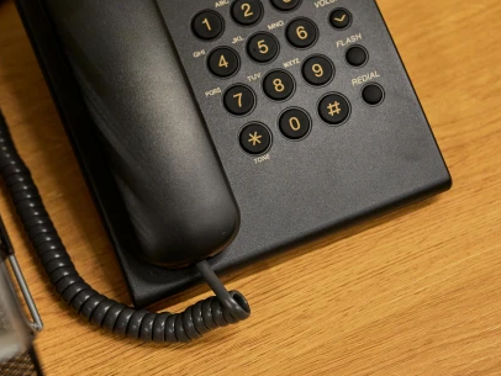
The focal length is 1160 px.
### Depth of the coiled telephone cord located at (41, 218) from the viewer? Reply in plain English.
I'd say 50.8 centimetres.

### At what distance from the camera does the telephone keypad located at (280, 77) appear? Reply in plain English.
Estimated at 50.4 centimetres.

### Estimate how far the telephone keypad located at (280, 77) lies from the coiled telephone cord located at (41, 218) in the physical scene. Reply in plain English.
~12.2 centimetres

